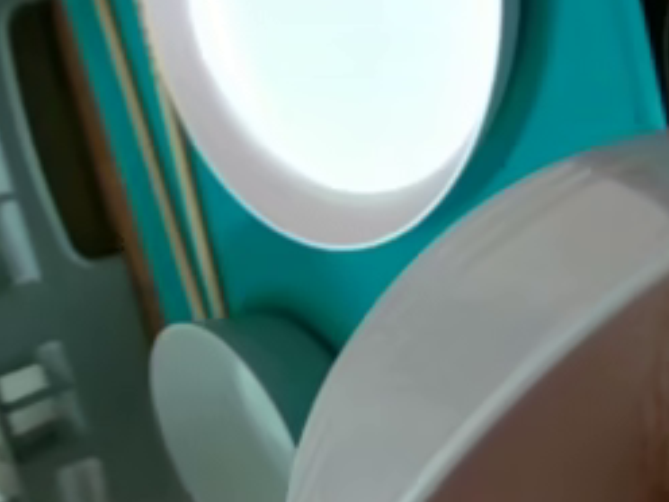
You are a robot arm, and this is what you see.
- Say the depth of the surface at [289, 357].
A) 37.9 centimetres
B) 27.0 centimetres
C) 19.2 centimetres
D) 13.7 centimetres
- A) 37.9 centimetres
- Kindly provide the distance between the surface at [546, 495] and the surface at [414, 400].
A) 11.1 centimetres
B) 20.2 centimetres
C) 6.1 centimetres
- C) 6.1 centimetres
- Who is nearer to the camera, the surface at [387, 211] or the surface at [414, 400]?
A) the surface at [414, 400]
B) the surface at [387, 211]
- A) the surface at [414, 400]
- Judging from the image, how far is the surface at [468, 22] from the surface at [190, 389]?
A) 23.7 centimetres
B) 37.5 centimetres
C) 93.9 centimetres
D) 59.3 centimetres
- A) 23.7 centimetres
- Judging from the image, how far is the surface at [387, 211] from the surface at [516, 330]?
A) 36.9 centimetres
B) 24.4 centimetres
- B) 24.4 centimetres
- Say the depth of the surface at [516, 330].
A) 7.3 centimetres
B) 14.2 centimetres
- A) 7.3 centimetres
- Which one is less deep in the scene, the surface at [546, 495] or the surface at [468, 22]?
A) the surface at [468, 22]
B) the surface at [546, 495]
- B) the surface at [546, 495]
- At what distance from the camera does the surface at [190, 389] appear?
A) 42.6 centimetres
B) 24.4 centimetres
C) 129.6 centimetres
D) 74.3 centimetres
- A) 42.6 centimetres
